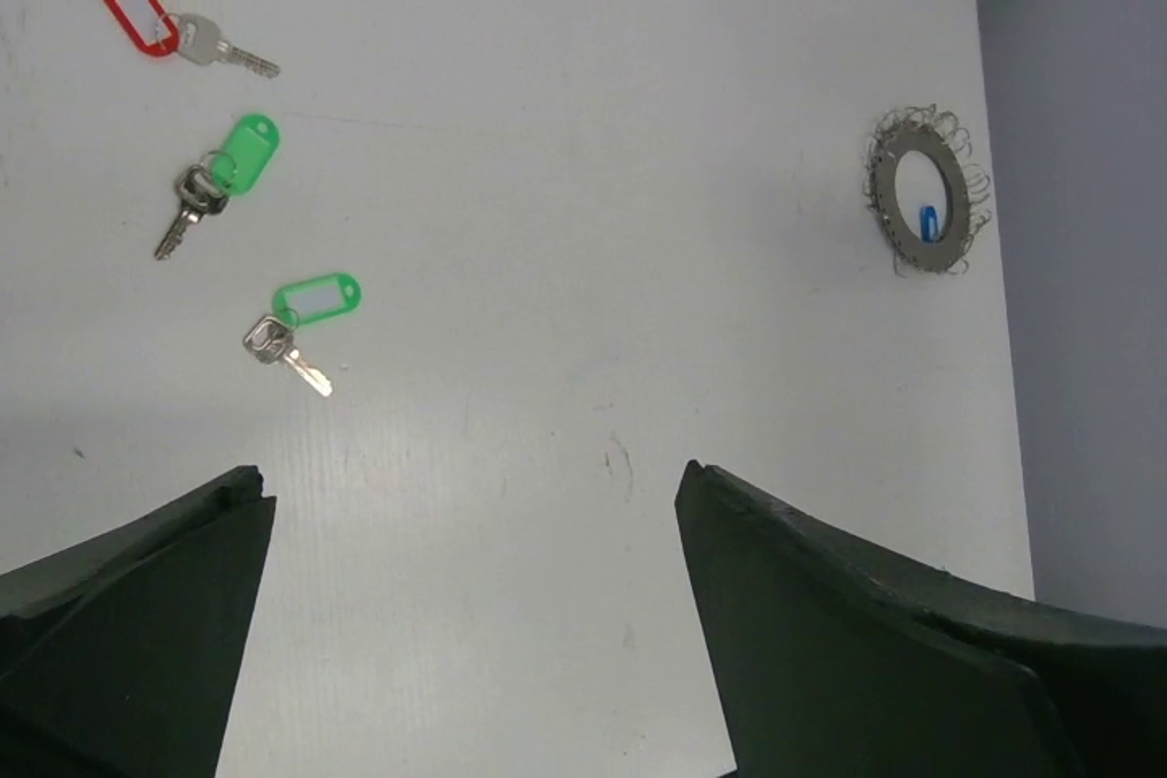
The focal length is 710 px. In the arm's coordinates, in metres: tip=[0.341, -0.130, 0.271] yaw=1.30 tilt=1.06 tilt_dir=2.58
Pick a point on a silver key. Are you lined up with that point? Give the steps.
Silver key: pixel (266, 341)
Spot straight below the gripper: (269, 479)
Error right in the picture ≈ -0.006 m
Error up in the picture ≈ 0.072 m
Picture right, in the arm's axes = (cos(yaw), sin(yaw)) = (cos(1.30), sin(1.30)) = (0.267, 0.964)
Picture up, in the arm's axes = (-sin(yaw), cos(yaw)) = (-0.964, 0.267)
Move = error right × picture right + error up × picture up = -0.006 × (0.267, 0.964) + 0.072 × (-0.964, 0.267) = (-0.071, 0.013) m
Goal = tip + move = (0.341, -0.130) + (-0.071, 0.013) = (0.270, -0.117) m
Distance to move = √((-0.071)² + 0.013²) = 0.072 m
Lined up (within 0.02 m)? 0.072 ≥ 0.02, so no
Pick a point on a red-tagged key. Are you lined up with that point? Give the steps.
Red-tagged key: pixel (158, 36)
Spot straight below the gripper: (269, 479)
Error right in the picture ≈ -0.068 m
Error up in the picture ≈ 0.221 m
Picture right, in the arm's axes = (cos(yaw), sin(yaw)) = (cos(1.30), sin(1.30)) = (0.267, 0.964)
Picture up, in the arm's axes = (-sin(yaw), cos(yaw)) = (-0.964, 0.267)
Move = error right × picture right + error up × picture up = -0.068 × (0.267, 0.964) + 0.221 × (-0.964, 0.267) = (-0.231, -0.007) m
Goal = tip + move = (0.341, -0.130) + (-0.231, -0.007) = (0.110, -0.137) m
Distance to move = √((-0.231)² + (-0.007)²) = 0.231 m
Lined up (within 0.02 m)? 0.231 ≥ 0.02, so no
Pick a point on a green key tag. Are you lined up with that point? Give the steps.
Green key tag: pixel (320, 299)
Spot straight below the gripper: (269, 479)
Error right in the picture ≈ 0.021 m
Error up in the picture ≈ 0.098 m
Picture right, in the arm's axes = (cos(yaw), sin(yaw)) = (cos(1.30), sin(1.30)) = (0.267, 0.964)
Picture up, in the arm's axes = (-sin(yaw), cos(yaw)) = (-0.964, 0.267)
Move = error right × picture right + error up × picture up = 0.021 × (0.267, 0.964) + 0.098 × (-0.964, 0.267) = (-0.089, 0.046) m
Goal = tip + move = (0.341, -0.130) + (-0.089, 0.046) = (0.252, -0.084) m
Distance to move = √((-0.089)² + 0.046²) = 0.100 m
Lined up (within 0.02 m)? 0.100 ≥ 0.02, so no
